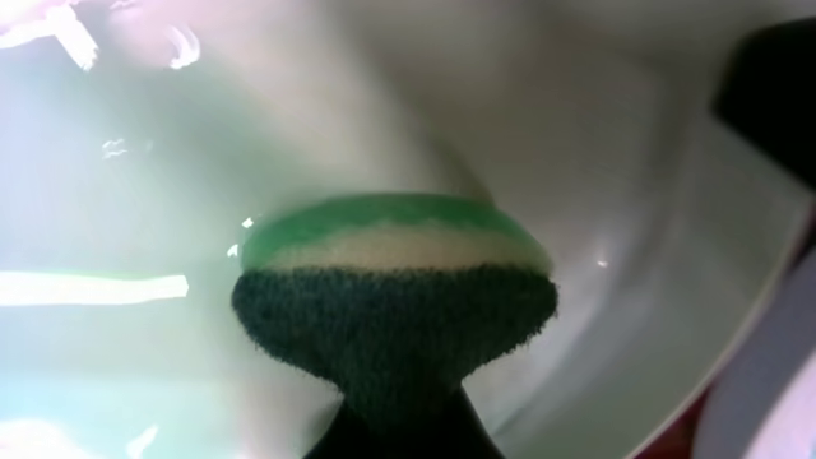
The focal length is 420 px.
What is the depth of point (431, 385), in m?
0.066
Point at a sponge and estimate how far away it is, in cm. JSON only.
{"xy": [395, 288], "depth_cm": 6.5}
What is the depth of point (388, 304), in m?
0.065
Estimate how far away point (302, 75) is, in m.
0.065
